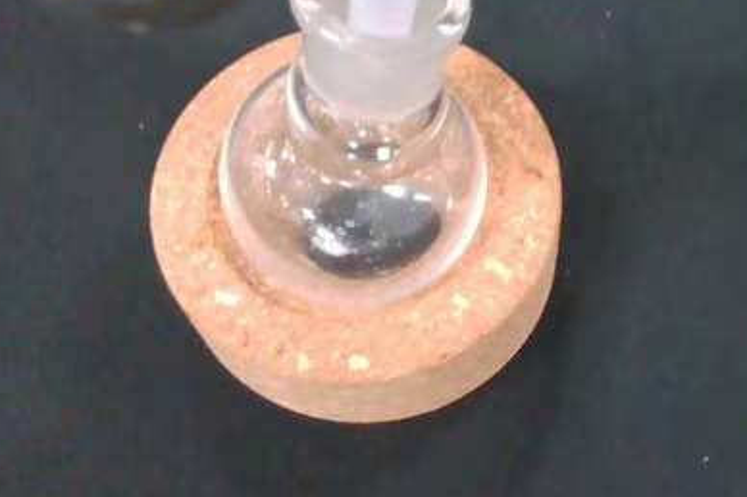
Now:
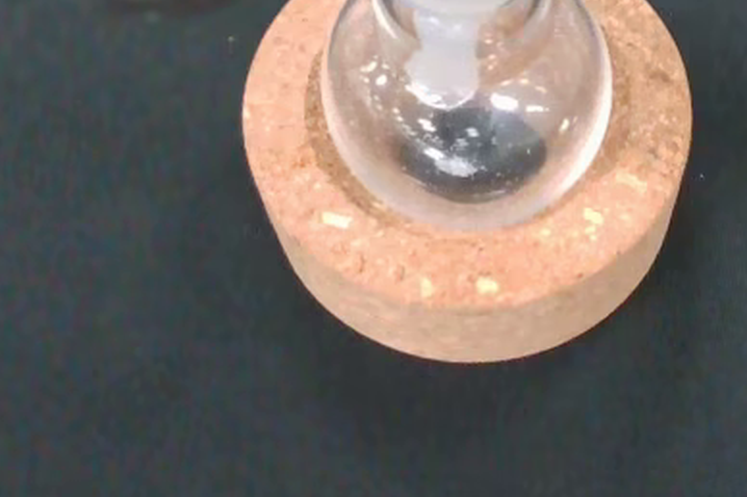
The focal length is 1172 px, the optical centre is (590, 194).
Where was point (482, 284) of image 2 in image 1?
[354, 361]
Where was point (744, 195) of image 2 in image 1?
[613, 278]
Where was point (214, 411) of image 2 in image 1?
[111, 462]
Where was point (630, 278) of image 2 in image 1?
[499, 354]
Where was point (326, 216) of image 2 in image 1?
[217, 294]
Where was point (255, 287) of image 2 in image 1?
[157, 349]
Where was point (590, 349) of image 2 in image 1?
[460, 417]
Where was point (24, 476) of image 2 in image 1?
out of view
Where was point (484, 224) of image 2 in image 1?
[361, 305]
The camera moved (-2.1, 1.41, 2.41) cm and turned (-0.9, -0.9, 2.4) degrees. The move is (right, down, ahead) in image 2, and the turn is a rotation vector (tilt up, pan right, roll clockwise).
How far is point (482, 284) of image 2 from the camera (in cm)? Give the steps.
Same point in image 1: (354, 361)
Lens distortion: small
Without the rotation = (354, 361) rotated by (0.9, 0.9, -2.4) degrees = (380, 351)
Disparity in x = 380 - 482 = -102 px
Pixels from centre = 380 - 590 = -210 px
Depth = (focal length · move right - pixels from centre · move ahead) / disparity = (1172 · (-2.1) - (-210) · 2.41) / (-102) = (-2461.2 - (-506.1)) / (-102) = -1955.1 / (-102) = 19.2 cm
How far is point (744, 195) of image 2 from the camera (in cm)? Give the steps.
Same point in image 1: (613, 278)
Lens distortion: small
Without the rotation = (613, 278) rotated by (0.9, 0.9, -2.4) degrees = (634, 258)
Disparity in x = 634 - 744 = -110 px
Pixels from centre = 634 - 590 = 44 px
Depth = (focal length · move right - pixels from centre · move ahead) / disparity = (1172 · (-2.1) - 44 · 2.41) / (-110) = (-2461.2 - 106.04) / (-110) = -2567.24 / (-110) = 23.3 cm
